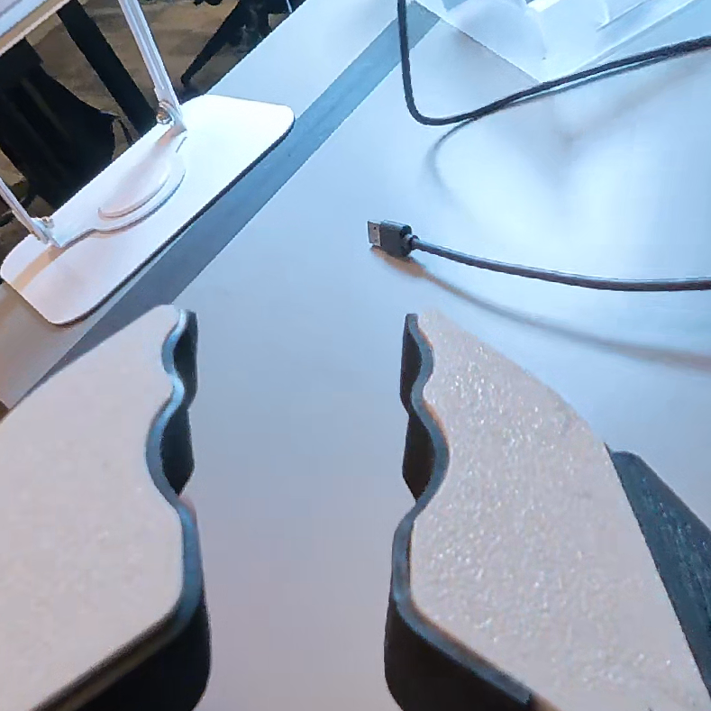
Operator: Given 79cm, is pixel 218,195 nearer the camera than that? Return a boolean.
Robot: true
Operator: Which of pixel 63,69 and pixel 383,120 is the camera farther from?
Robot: pixel 63,69
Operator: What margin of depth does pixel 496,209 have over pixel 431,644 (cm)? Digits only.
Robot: 29.2
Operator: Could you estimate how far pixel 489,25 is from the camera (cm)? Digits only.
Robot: 43.4
